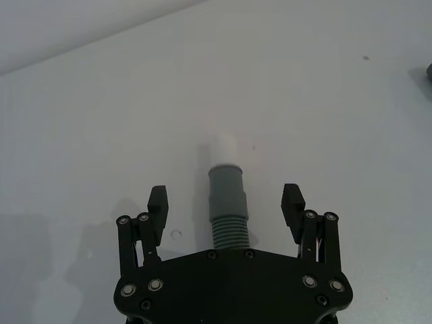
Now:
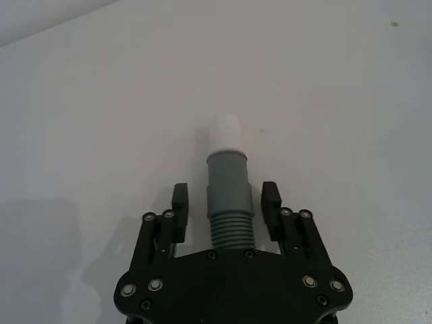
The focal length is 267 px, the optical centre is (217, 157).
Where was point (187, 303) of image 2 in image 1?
on the gripper
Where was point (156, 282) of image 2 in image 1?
on the gripper
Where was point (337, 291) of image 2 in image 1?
on the gripper
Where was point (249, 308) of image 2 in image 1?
on the gripper
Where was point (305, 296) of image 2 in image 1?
on the gripper
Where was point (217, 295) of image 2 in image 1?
on the gripper
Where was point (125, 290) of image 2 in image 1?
on the gripper
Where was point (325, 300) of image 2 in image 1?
on the gripper
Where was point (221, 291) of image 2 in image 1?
on the gripper
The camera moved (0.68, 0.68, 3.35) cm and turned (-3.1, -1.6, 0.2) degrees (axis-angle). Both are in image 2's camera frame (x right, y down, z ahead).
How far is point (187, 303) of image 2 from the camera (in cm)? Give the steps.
Match in image 1: it moves with the camera, so can't triangulate
Depth by eye ~ 9.0 cm
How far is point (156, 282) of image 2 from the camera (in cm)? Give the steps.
Match in image 1: it moves with the camera, so can't triangulate
Depth by eye ~ 9.8 cm
